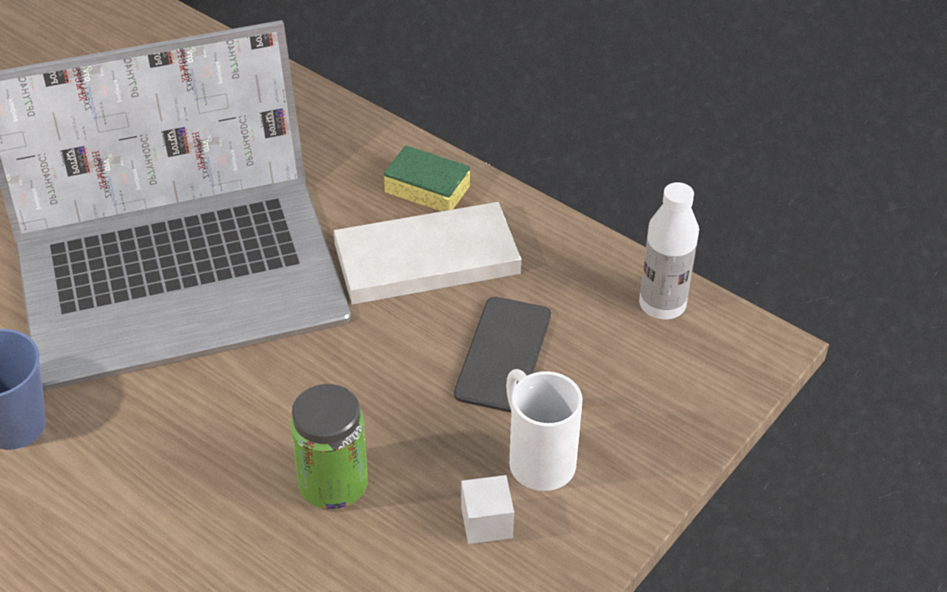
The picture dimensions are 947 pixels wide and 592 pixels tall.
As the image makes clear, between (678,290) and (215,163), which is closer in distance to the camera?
(678,290)

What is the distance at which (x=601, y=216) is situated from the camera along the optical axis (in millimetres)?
3091

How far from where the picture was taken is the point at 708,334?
1614 mm

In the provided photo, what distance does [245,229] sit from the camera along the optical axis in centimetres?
170.1

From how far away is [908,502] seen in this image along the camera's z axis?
2.602 meters

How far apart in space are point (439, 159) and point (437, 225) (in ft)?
0.339

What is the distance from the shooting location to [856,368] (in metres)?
2.812

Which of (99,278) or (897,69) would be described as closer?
(99,278)

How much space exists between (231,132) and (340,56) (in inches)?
70.80

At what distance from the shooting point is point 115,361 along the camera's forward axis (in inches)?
61.60

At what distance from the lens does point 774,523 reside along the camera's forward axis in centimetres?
256.9

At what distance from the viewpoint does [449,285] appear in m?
1.657

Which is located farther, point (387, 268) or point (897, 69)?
point (897, 69)

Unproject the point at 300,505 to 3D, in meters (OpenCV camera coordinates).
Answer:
(-0.169, 0.204, 1.456)

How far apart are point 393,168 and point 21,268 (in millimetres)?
436

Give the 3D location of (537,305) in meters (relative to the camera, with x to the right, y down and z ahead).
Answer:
(0.070, 0.010, 1.630)

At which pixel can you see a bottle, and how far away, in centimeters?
[669,254], 155.6 centimeters

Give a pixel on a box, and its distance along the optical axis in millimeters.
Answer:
(426, 252), 1662 millimeters

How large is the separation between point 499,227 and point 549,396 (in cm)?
29.2
